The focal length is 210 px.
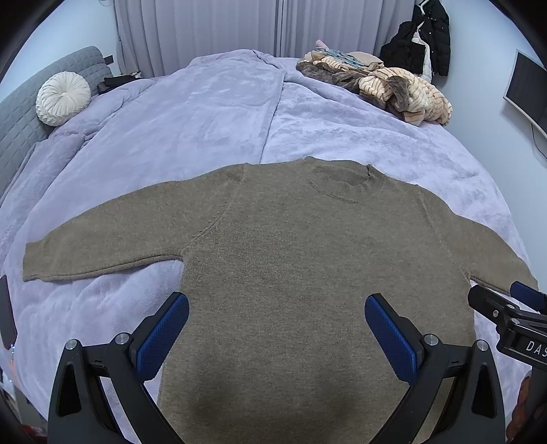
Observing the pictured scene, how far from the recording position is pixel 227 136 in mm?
400

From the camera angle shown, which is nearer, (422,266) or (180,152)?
(422,266)

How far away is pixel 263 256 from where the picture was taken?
0.247 metres

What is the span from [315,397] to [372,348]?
8.0cm

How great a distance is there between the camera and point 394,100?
521mm

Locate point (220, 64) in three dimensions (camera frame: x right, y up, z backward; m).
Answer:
(-0.281, 0.862, -0.797)

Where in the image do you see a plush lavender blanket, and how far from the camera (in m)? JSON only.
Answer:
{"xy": [212, 113], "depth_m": 0.448}

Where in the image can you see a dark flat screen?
(527, 92)

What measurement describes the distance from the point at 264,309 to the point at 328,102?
0.545 metres

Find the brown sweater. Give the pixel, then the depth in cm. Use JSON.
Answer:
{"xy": [301, 259], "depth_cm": 24.9}

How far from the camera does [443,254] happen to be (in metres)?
0.255

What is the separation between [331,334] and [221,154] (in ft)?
1.127

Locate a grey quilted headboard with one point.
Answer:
(17,115)

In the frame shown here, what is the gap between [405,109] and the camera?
0.499 meters

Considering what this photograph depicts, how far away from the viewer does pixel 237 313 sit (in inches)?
8.24

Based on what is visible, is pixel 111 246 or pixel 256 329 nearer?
pixel 256 329

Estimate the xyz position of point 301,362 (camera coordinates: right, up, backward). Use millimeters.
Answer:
(26, -129, -182)

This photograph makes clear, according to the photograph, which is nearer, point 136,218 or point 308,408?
point 308,408

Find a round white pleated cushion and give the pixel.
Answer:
(62, 98)

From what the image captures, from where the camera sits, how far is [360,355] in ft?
0.598

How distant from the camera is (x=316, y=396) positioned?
0.519 ft

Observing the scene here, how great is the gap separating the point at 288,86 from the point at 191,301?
0.696m
